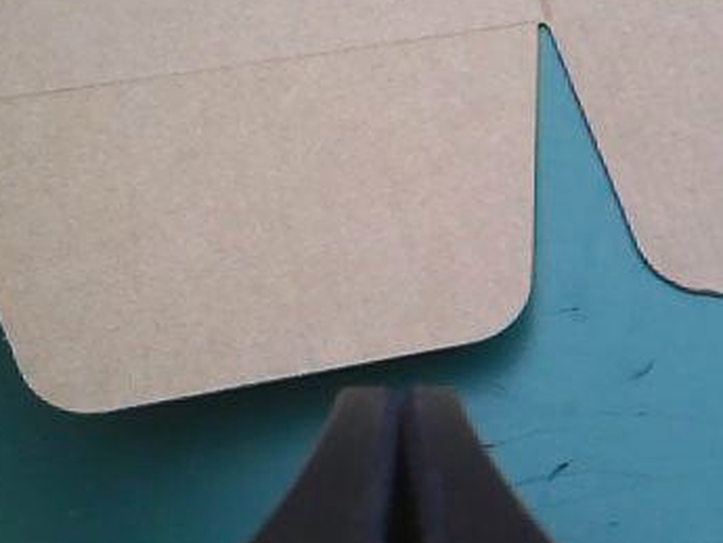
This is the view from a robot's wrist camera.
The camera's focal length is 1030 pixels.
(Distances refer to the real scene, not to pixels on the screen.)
From the spot at pixel (275, 529) to the spot at pixel (288, 539) it is 2mm.
The spot at pixel (275, 529) appears at a camera distance of 89mm.
The camera sees the spot at pixel (495, 527) at a depth of 89mm.
Looking through the camera, the spot at pixel (304, 506) is about 93mm away.
